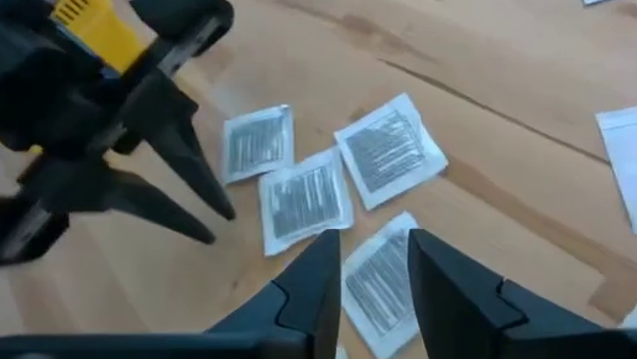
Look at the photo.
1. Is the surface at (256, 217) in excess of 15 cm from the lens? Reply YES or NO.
YES.
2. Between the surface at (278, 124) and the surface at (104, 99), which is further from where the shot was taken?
The surface at (278, 124).
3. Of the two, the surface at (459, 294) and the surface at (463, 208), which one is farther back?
The surface at (463, 208).
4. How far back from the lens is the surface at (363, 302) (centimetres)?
19.5 cm.
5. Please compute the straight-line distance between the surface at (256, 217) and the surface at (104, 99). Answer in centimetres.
10.1 cm.
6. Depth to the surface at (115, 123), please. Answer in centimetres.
21.7 cm.
